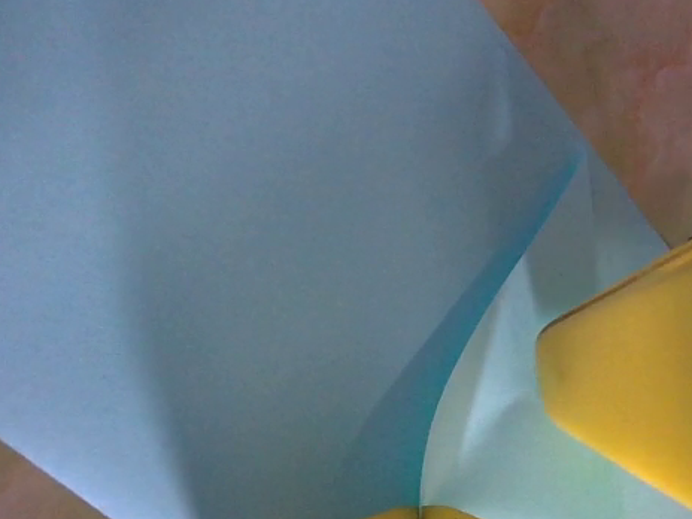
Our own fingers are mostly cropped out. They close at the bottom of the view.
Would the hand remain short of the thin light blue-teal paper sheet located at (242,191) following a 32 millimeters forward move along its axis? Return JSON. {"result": false}
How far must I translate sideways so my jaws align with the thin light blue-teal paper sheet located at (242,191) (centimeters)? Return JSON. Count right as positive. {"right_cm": -2.6}
